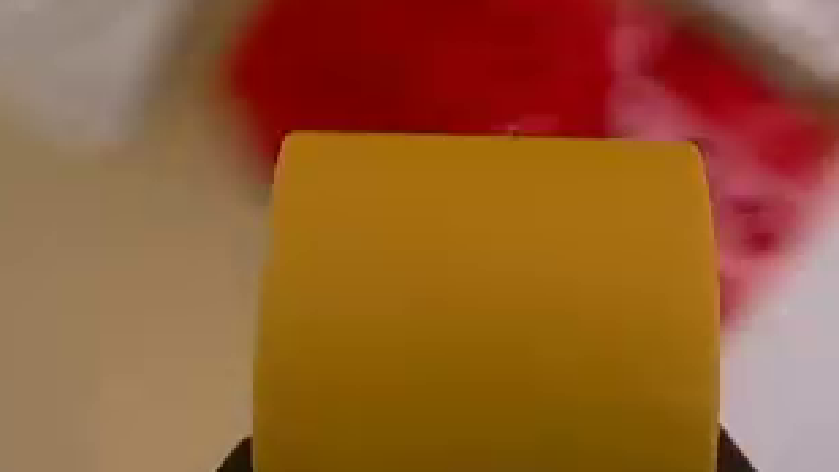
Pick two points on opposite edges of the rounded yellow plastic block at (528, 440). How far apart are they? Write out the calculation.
Real size ≈ 3.3 cm
Endpoints: (251, 440), (718, 440)
Size in the image = 718 - 251 = 467 px
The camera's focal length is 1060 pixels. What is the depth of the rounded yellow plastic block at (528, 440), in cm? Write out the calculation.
Distance = focal length · real size / size in the image = 1060 · 3.3 / 467 = 7.5 cm
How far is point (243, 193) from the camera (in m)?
0.20
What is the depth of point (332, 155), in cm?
8.6
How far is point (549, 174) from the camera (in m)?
0.08
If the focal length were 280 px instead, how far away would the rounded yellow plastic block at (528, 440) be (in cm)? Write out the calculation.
Distance = focal length · real size / size in the image = 280 · 3.3 / 467 = 2.0 cm
